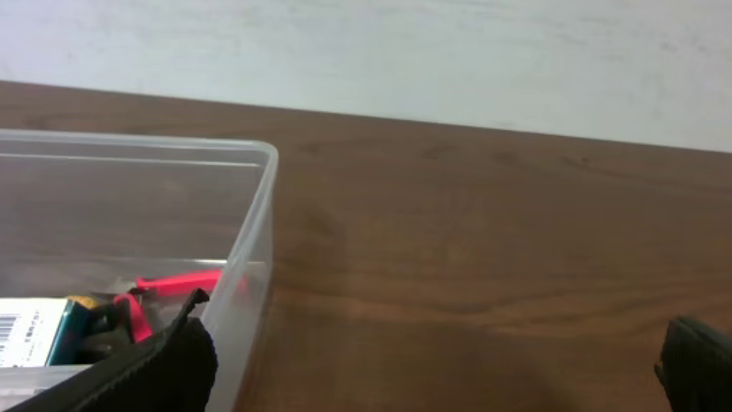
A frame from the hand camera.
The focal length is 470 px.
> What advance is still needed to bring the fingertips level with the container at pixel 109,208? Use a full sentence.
In the pointing direction, the distance still to close between the jaws and the container at pixel 109,208 is 22.6 cm.
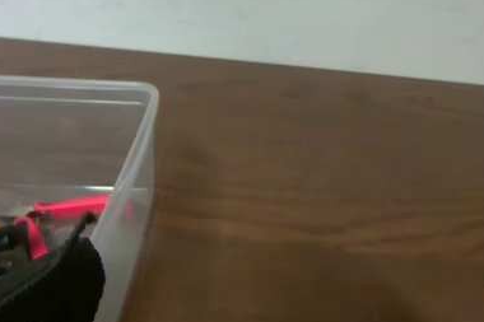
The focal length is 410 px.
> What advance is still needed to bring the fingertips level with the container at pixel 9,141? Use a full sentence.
In the pointing direction, the distance still to close between the jaws and the container at pixel 9,141 is 22.6 cm.
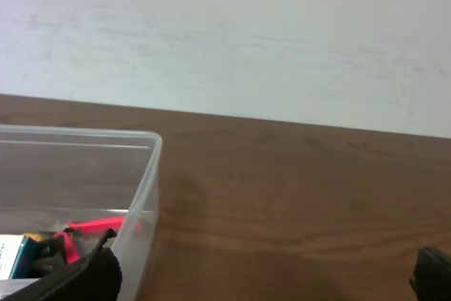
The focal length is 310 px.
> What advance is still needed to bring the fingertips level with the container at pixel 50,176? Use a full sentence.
In the pointing direction, the distance still to close between the jaws and the container at pixel 50,176 is 22.6 cm.
